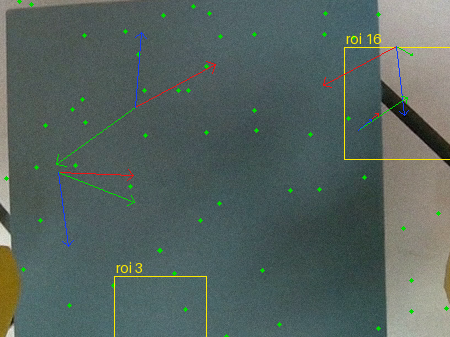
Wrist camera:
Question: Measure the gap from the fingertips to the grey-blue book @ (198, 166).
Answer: About 2.3 centimeters.

